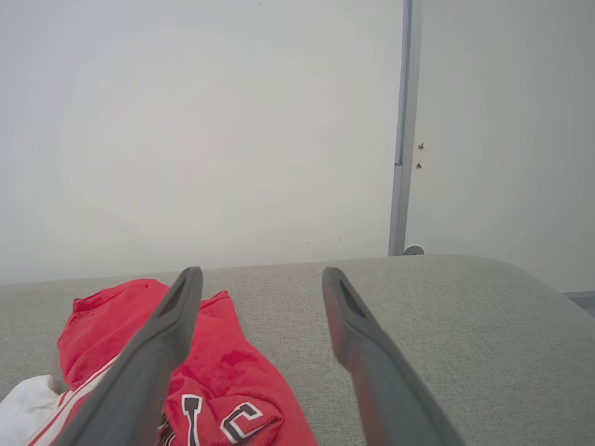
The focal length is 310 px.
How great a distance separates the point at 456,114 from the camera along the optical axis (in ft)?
2.070

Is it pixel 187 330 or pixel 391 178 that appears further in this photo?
pixel 391 178

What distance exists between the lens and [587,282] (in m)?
0.766

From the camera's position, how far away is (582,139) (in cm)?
66.2

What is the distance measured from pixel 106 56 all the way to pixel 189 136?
0.612ft

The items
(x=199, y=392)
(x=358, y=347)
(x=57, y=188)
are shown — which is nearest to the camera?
(x=358, y=347)

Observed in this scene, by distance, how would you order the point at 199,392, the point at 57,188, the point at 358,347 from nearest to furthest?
the point at 358,347, the point at 199,392, the point at 57,188

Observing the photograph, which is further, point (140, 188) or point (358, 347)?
point (140, 188)

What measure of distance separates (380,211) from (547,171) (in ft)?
1.175

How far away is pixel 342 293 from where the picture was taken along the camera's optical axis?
9.8 cm

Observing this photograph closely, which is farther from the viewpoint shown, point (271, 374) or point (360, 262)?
point (360, 262)

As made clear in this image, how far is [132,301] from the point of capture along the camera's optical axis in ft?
1.084

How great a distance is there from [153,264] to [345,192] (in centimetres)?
42.9

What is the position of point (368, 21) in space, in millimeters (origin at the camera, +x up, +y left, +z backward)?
(322, -112, -526)

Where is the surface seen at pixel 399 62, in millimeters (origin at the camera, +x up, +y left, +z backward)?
(266, -168, -549)

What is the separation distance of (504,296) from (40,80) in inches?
30.40

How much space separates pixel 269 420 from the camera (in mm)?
165

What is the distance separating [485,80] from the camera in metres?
0.616

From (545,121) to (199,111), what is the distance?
0.657 metres

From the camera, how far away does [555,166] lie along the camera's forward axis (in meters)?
0.675

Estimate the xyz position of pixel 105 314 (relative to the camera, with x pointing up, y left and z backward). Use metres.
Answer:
(-0.102, 0.214, -0.311)

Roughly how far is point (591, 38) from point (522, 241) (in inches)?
15.58

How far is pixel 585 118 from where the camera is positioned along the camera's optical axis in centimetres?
65.0
